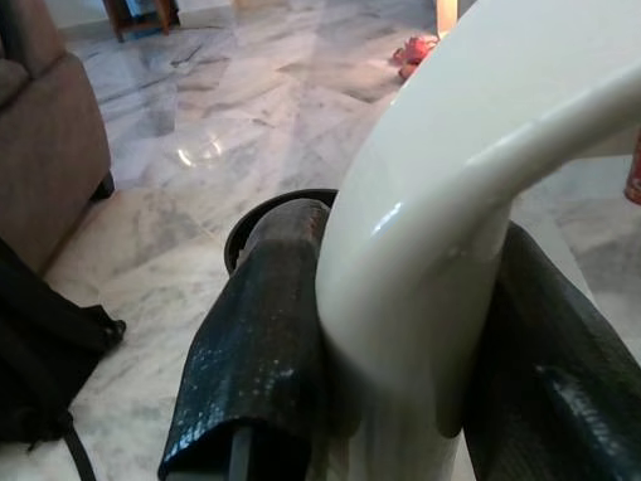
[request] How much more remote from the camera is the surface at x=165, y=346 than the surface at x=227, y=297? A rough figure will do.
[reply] 1028 mm behind.
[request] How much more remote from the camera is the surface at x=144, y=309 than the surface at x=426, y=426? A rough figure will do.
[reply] 1124 mm behind.
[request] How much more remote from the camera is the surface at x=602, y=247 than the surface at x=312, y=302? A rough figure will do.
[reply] 1042 mm behind.
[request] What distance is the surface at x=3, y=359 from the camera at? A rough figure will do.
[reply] Approximately 920 mm.
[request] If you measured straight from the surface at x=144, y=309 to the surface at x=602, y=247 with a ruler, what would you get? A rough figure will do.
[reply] About 1023 mm apart.
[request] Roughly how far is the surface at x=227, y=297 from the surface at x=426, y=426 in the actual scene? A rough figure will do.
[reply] It comes to 32 mm.
